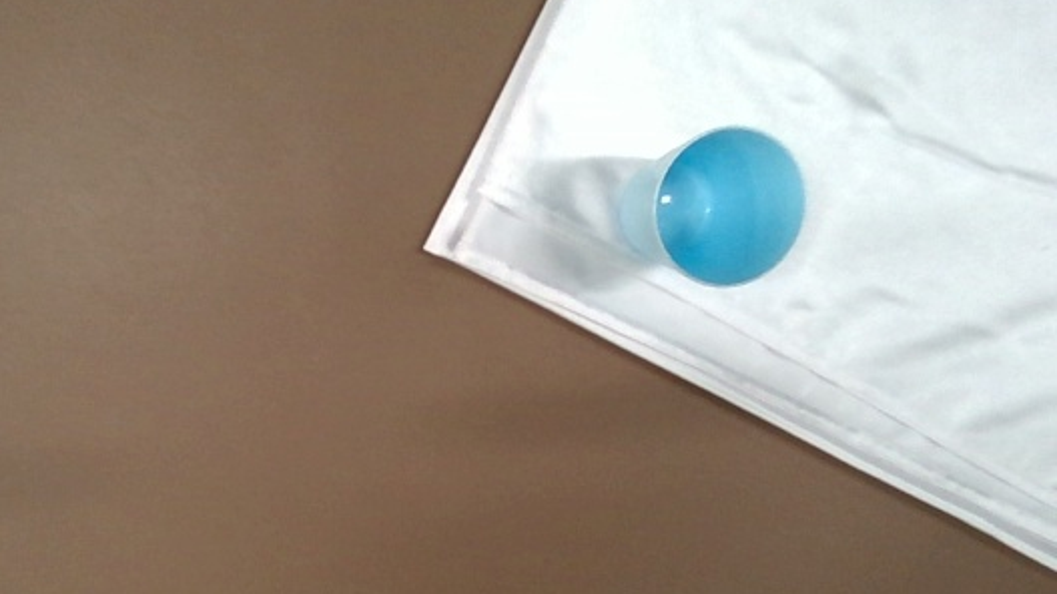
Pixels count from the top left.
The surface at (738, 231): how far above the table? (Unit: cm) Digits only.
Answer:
4.4
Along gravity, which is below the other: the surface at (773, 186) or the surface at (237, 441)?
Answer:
surface at (237, 441)
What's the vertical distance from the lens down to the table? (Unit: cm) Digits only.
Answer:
45.7
